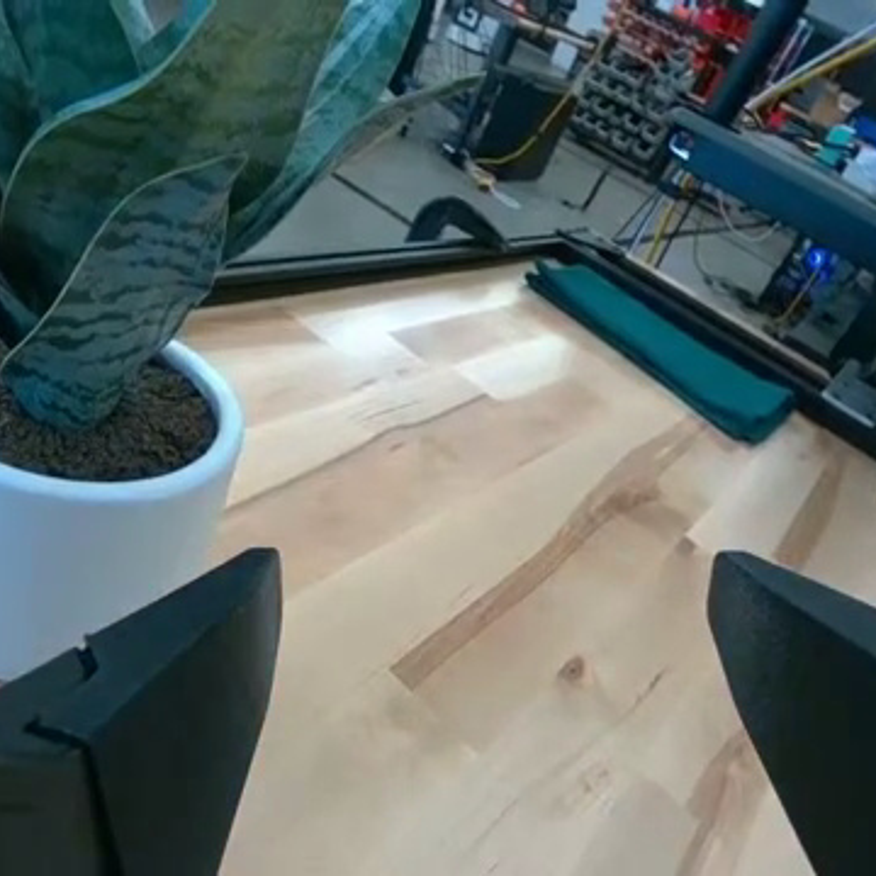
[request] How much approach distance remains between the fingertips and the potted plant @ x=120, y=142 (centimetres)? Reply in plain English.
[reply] The fingertips would come level with the potted plant @ x=120, y=142 after a forward move of 8.0 cm.
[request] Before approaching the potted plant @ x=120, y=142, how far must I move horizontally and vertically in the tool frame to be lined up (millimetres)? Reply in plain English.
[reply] To line the gripper up with the potted plant @ x=120, y=142 in its own frame, it should move 75 mm left and 59 mm up.
